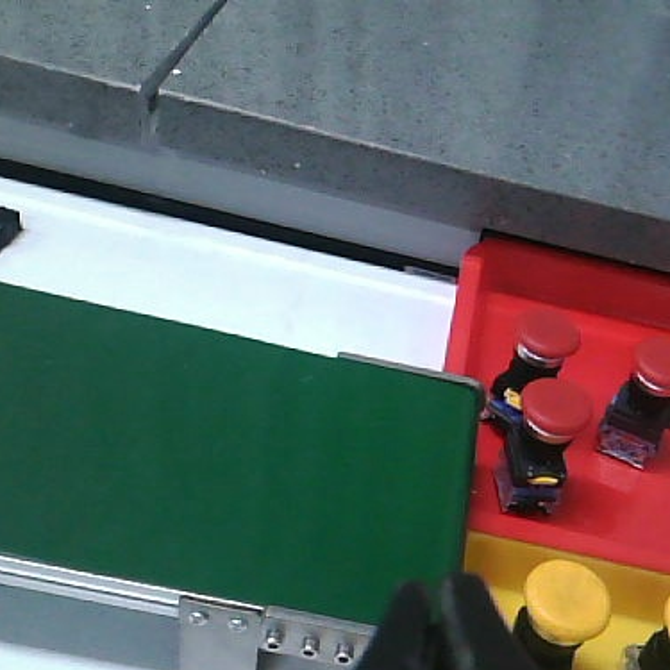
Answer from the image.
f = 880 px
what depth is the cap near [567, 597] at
37.2 cm.
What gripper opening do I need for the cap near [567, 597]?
3.6 cm.
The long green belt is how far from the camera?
38.7 cm.
